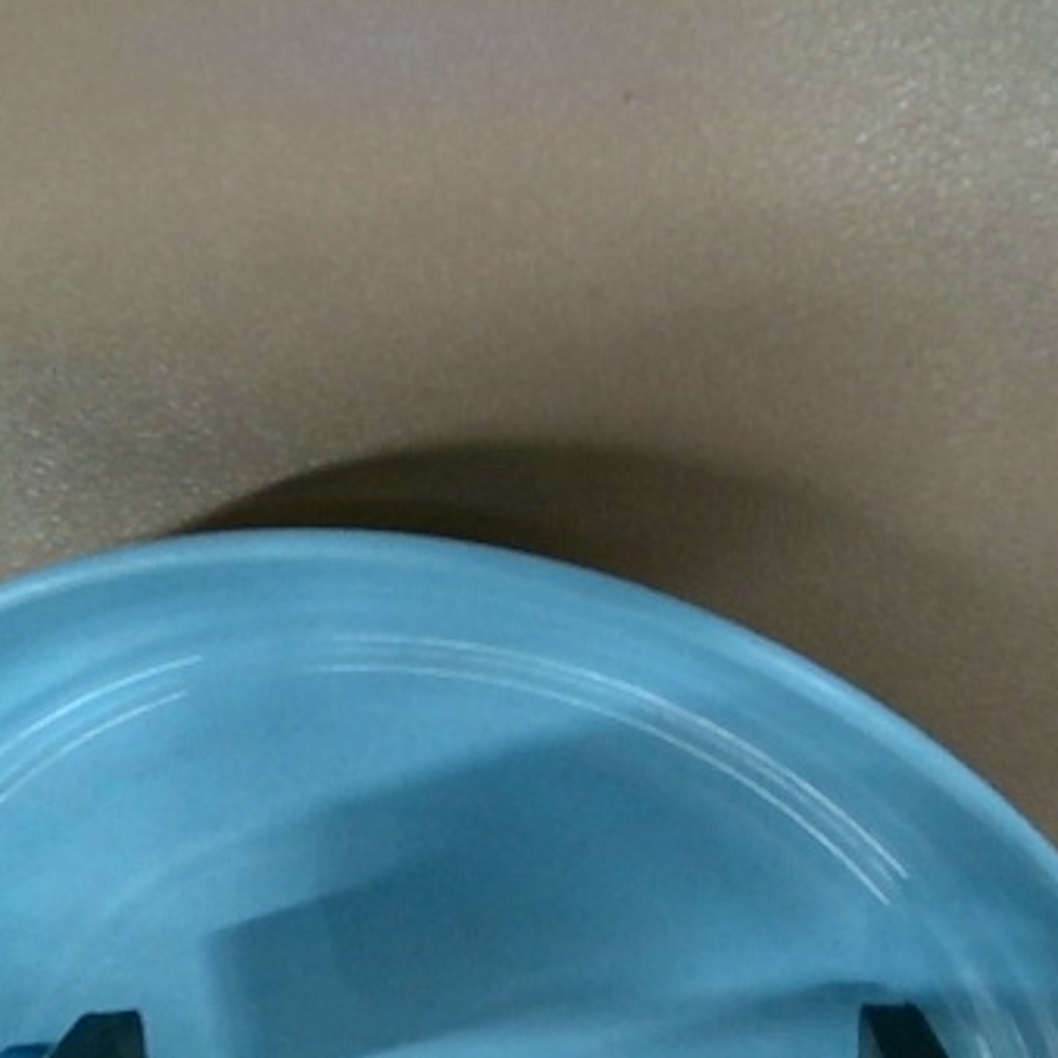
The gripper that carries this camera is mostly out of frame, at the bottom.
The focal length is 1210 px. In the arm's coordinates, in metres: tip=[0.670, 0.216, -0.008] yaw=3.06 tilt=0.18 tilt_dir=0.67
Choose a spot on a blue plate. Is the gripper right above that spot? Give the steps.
Blue plate: pixel (494, 875)
Spot straight below the gripper: (507, 1025)
Offset right in the image ≈ 0.001 m
Offset up in the image ≈ 0.027 m
Image right, in the arm's axes = (cos(yaw), sin(yaw)) = (cos(3.06), sin(3.06)) = (-0.997, 0.082)
Image up, in the arm's axes = (-sin(yaw), cos(yaw)) = (-0.082, -0.997)
Move = offset right × image right + offset up × image up = 0.001 × (-0.997, 0.082) + 0.027 × (-0.082, -0.997) = (-0.003, -0.027) m
New position = tip + move = (0.670, 0.216) + (-0.003, -0.027) = (0.667, 0.189) m
Length of the move = √((-0.003)² + (-0.027)²) = 0.027 m
Lined up (within 0.02 m)? 0.027 ≥ 0.02, so no
